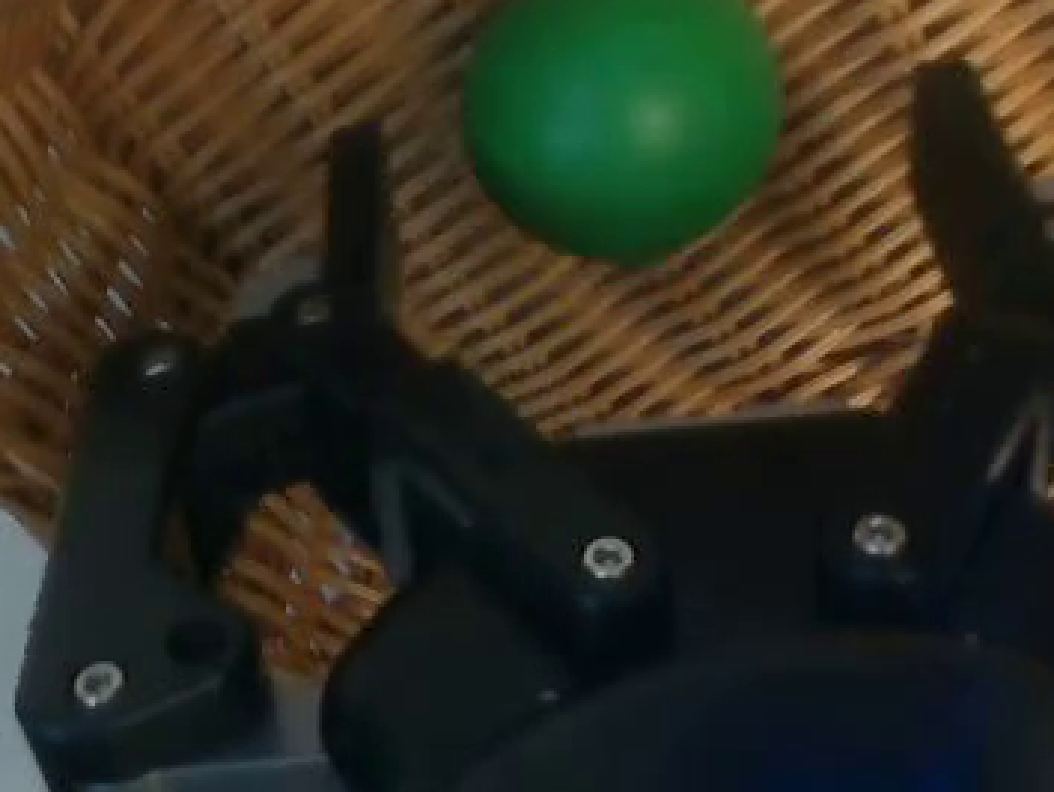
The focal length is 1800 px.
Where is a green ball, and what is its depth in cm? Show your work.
Location: (623, 78)
Edges: (492, 192), (758, 16)
Size in the image = √((758 - 492)² + (192 - 16)²) = 319 px
Real size ≈ 4.1 cm
Depth = focal length · real size / size in the image = 1800 · 4.1 / 319 = 23.1 cm
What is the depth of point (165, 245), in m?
0.283
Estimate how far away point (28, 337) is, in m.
0.264
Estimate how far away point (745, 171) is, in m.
0.242
